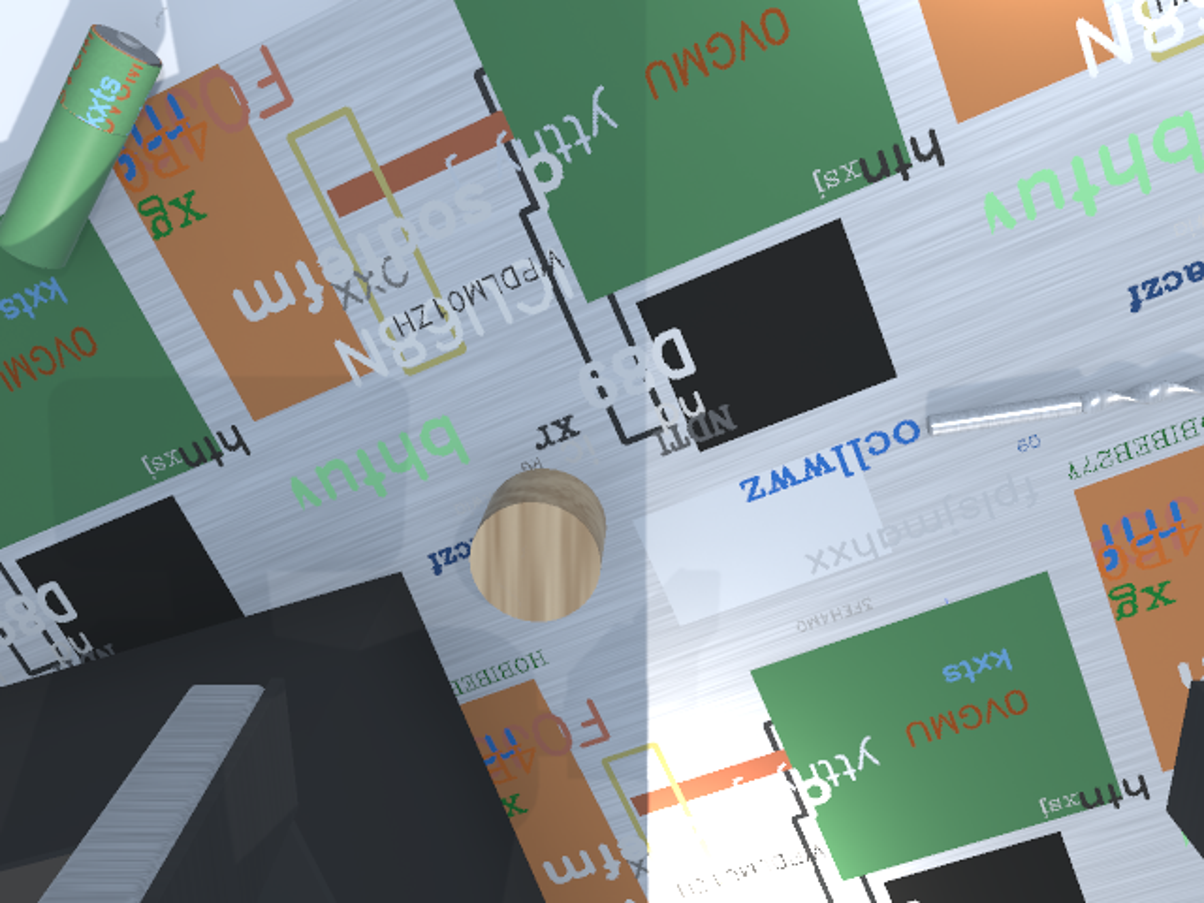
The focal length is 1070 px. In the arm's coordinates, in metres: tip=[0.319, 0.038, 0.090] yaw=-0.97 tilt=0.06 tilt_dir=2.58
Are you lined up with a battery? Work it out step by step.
Battery: at (78, 147)
Where the gripper would land: (701, 380)
Gap right in the picture ~ -0.127 m
Gap up in the picture ~ 0.050 m
Picture right, in the arm's axes = (cos(yaw), sin(yaw)) = (cos(-0.97), sin(-0.97)) = (0.565, -0.825)
Picture up, in the arm's axes = (-sin(yaw), cos(yaw)) = (0.825, 0.565)
Move = gap right * picture right + gap up * picture up = -0.127 * (0.565, -0.825) + 0.050 * (0.825, 0.565) = (-0.031, 0.133) m
Target = tip + move = (0.319, 0.038) + (-0.031, 0.133) = (0.288, 0.171) m
Distance to move = sqrt((-0.031)**2 + 0.133**2) = 0.137 m
Lined up (within 0.02 m)? 0.137 >= 0.02, so no
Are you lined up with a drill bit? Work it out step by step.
Drill bit: at (1056, 407)
Where the gripper would land: (701, 380)
Gap right in the picture ~ 0.075 m
Gap up in the picture ~ -0.003 m
Picture right, in the arm's axes = (cos(yaw), sin(yaw)) = (cos(-0.97), sin(-0.97)) = (0.565, -0.825)
Picture up, in the arm's axes = (-sin(yaw), cos(yaw)) = (0.825, 0.565)
Move = gap right * picture right + gap up * picture up = 0.075 * (0.565, -0.825) + (-0.003) * (0.825, 0.565) = (0.040, -0.064) m
Target = tip + move = (0.319, 0.038) + (0.040, -0.064) = (0.359, -0.026) m
Distance to move = sqrt(0.040**2 + (-0.064)**2) = 0.075 m
Lined up (within 0.02 m)? 0.075 >= 0.02, so no
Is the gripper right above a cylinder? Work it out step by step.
Cylinder: at (538, 546)
Where the gripper would land: (701, 380)
Gap right in the picture ~ -0.035 m
Gap up in the picture ~ -0.032 m
Picture right, in the arm's axes = (cos(yaw), sin(yaw)) = (cos(-0.97), sin(-0.97)) = (0.565, -0.825)
Picture up, in the arm's axes = (-sin(yaw), cos(yaw)) = (0.825, 0.565)
Move = gap right * picture right + gap up * picture up = -0.035 * (0.565, -0.825) + (-0.032) * (0.825, 0.565) = (-0.046, 0.011) m
Target = tip + move = (0.319, 0.038) + (-0.046, 0.011) = (0.273, 0.049) m
Distance to move = sqrt((-0.046)**2 + 0.011**2) = 0.047 m
Lined up (within 0.02 m)? 0.047 >= 0.02, so no
